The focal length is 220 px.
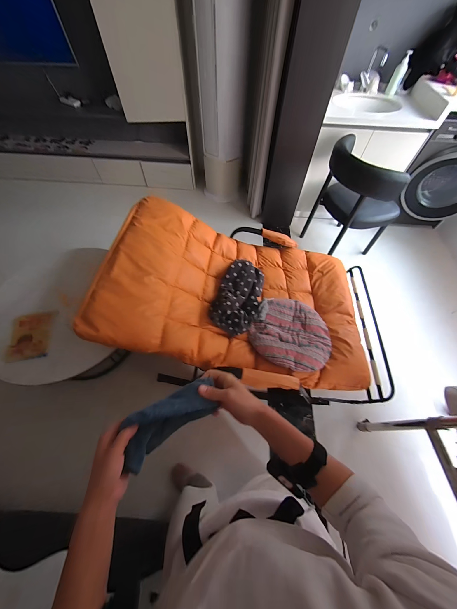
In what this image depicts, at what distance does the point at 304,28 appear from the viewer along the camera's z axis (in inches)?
43.85

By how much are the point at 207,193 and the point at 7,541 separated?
8.689 feet

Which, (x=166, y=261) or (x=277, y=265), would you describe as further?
(x=277, y=265)

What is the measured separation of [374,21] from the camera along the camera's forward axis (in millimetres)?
1511

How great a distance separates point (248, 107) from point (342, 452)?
2.424m

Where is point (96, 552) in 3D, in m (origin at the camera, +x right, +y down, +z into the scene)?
(-0.170, 0.320, 0.284)

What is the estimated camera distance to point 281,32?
3.890 ft

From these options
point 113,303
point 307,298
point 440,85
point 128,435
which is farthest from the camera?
point 440,85

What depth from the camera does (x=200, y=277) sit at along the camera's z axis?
46.18 inches

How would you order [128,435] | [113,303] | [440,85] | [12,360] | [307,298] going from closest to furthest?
[128,435] → [113,303] → [12,360] → [307,298] → [440,85]

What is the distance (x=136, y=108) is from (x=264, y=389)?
2.398 m

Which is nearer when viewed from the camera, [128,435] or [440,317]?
[128,435]

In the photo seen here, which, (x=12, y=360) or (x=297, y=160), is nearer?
(x=12, y=360)

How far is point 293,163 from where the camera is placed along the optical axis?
1.683 metres

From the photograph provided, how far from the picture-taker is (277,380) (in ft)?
3.257

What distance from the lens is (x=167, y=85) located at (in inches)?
68.59

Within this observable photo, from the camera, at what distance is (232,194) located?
90.50 inches

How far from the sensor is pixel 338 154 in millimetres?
1457

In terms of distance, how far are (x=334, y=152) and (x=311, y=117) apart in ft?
0.854

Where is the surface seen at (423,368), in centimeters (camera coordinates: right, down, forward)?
(128.6, 42.3, 145.3)

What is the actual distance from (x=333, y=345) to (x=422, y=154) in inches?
64.62

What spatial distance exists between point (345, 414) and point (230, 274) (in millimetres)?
1028

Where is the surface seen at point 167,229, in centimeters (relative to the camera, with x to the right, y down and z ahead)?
(-31.3, -38.9, 114.3)
